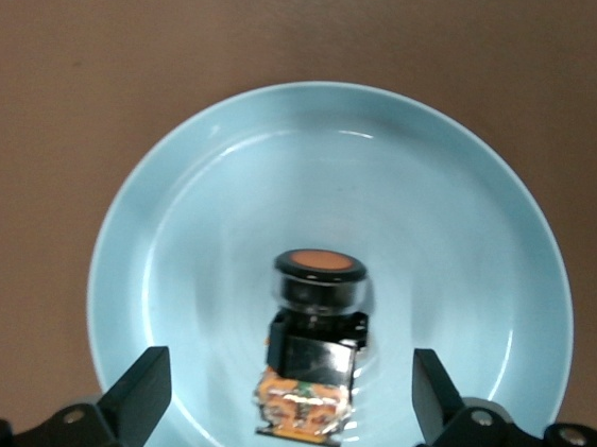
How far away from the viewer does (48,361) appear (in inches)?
7.97

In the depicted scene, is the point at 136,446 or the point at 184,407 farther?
the point at 184,407

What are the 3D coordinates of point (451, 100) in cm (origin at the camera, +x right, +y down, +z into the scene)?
(6.1, -4.9, 15.9)

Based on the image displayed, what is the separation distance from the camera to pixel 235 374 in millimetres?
179

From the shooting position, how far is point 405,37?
0.160m

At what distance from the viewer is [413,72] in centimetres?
16.0

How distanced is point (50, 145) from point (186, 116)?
0.218 ft

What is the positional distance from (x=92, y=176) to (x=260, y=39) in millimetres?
96

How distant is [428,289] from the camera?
0.536 ft

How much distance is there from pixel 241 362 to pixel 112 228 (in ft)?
0.253

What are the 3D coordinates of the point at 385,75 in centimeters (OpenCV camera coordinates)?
(3.5, -5.9, 16.2)

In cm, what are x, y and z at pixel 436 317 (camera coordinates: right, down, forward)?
(5.6, 3.8, 16.4)

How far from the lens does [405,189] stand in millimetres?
160

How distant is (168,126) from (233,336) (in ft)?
0.310

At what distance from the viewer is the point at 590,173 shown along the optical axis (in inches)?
6.02

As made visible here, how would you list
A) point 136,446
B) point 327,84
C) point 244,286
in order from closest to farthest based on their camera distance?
point 136,446, point 327,84, point 244,286

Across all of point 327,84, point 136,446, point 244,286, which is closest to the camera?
point 136,446

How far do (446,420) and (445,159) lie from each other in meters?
0.090

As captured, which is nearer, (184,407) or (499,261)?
(499,261)

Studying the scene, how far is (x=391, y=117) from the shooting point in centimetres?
15.3

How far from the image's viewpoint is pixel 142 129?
182mm

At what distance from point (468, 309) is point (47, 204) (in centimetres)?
19.1
